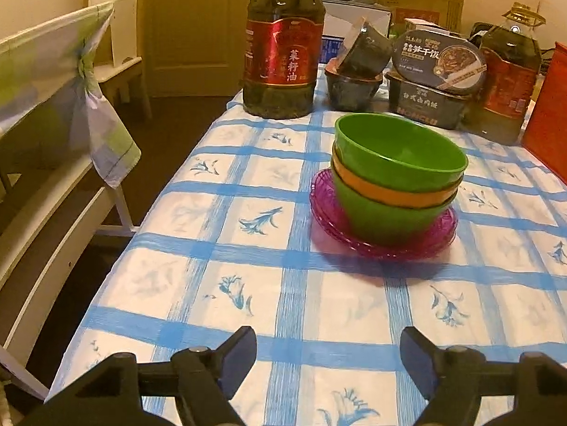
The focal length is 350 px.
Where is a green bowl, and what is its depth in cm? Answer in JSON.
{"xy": [394, 145], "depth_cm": 42.2}
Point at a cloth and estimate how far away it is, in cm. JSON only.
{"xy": [228, 248], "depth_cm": 39.1}
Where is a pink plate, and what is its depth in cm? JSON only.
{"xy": [329, 214], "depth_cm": 38.2}
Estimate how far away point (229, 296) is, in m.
0.344
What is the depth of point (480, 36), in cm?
136.7
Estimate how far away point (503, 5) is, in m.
1.391
